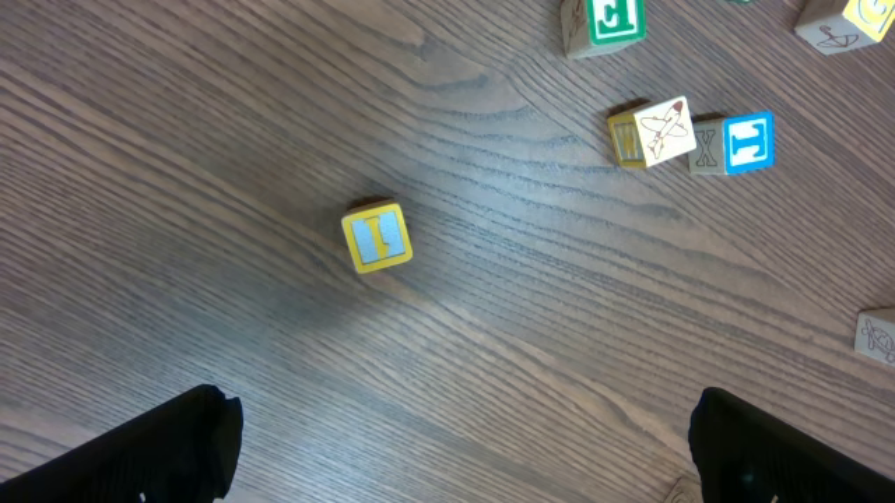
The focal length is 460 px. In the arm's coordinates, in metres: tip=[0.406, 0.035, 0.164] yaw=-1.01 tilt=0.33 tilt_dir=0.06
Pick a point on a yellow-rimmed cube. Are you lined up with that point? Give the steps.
Yellow-rimmed cube: at (374, 228)
Spot straight below the gripper: (399, 263)
Error right in the image ≈ -0.013 m
Error up in the image ≈ 0.024 m
Image right, in the arm's axes = (cos(yaw), sin(yaw)) = (cos(-1.01), sin(-1.01)) = (0.532, -0.847)
Image up, in the arm's axes = (-sin(yaw), cos(yaw)) = (0.847, 0.532)
Move = error right × image right + error up × image up = -0.013 × (0.532, -0.847) + 0.024 × (0.847, 0.532) = (0.013, 0.024) m
Goal = tip + move = (0.406, 0.035) + (0.013, 0.024) = (0.419, 0.059) m
Length of the move = √(0.013² + 0.024²) = 0.027 m
Lined up (within 0.02 m)? 0.027 ≥ 0.02, so no
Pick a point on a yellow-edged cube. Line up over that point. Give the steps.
Yellow-edged cube: at (650, 132)
Spot straight below the gripper: (399, 263)
Error right in the image ≈ 0.130 m
Error up in the image ≈ 0.074 m
Image right, in the arm's axes = (cos(yaw), sin(yaw)) = (cos(-1.01), sin(-1.01)) = (0.532, -0.847)
Image up, in the arm's axes = (-sin(yaw), cos(yaw)) = (0.847, 0.532)
Move = error right × image right + error up × image up = 0.130 × (0.532, -0.847) + 0.074 × (0.847, 0.532) = (0.132, -0.071) m
Goal = tip + move = (0.406, 0.035) + (0.132, -0.071) = (0.538, -0.036) m
Length of the move = √(0.132² + (-0.071)²) = 0.150 m
Lined up before moving (within 0.02 m)? 0.150 ≥ 0.02, so no
